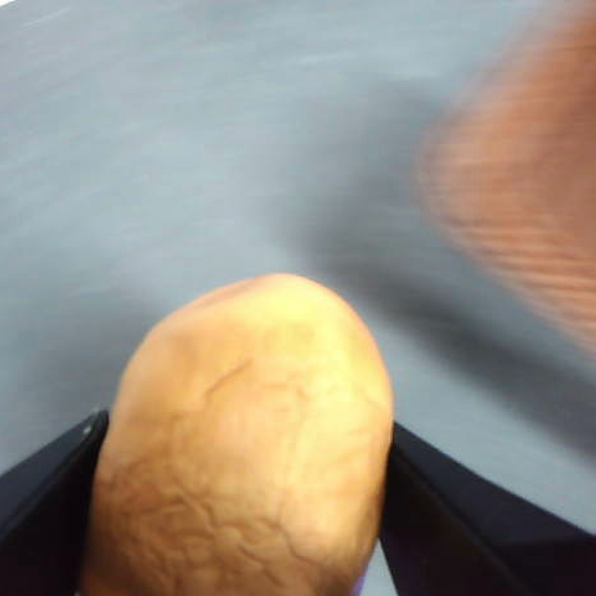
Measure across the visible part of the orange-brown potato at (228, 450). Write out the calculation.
True size ≈ 4.8 cm
Opposite edges: (107, 435), (384, 471)
Size in the image = √((384 - 107)² + (471 - 435)²) = 279 px
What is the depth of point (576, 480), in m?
0.391
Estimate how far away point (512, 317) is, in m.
0.449
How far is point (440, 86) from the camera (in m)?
0.556
